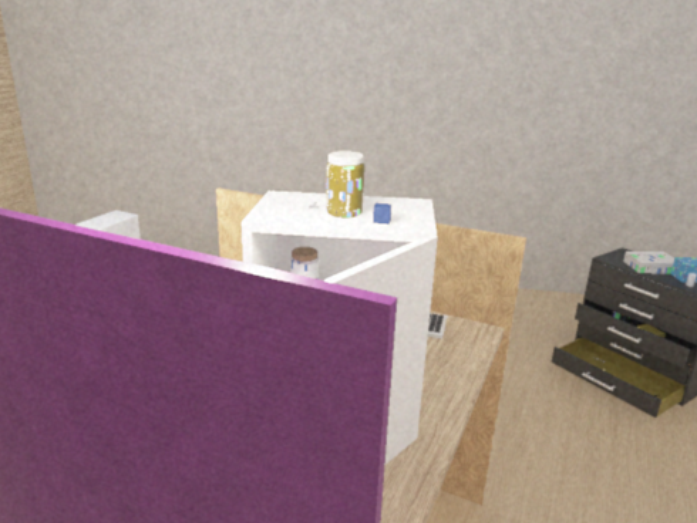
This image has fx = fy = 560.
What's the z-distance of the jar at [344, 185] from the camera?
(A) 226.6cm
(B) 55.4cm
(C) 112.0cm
(C) 112.0cm
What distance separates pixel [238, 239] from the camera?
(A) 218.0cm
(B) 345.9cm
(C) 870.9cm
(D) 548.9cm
(A) 218.0cm
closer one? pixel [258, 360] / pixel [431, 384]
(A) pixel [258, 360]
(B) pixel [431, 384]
(A) pixel [258, 360]
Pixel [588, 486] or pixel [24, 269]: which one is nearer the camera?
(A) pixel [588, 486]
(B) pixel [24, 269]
(B) pixel [24, 269]
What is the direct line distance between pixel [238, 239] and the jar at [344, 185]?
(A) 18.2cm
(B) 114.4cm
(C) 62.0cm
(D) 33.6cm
(B) 114.4cm
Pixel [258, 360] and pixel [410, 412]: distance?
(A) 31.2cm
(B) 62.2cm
(B) 62.2cm
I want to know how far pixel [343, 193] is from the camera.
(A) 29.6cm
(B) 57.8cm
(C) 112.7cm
(C) 112.7cm
